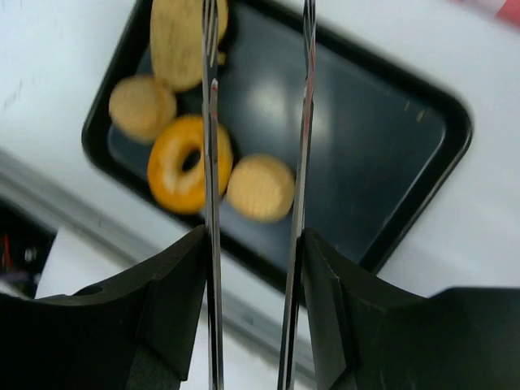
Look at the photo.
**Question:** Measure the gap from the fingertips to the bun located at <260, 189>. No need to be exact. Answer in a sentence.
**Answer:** I estimate 15 centimeters.

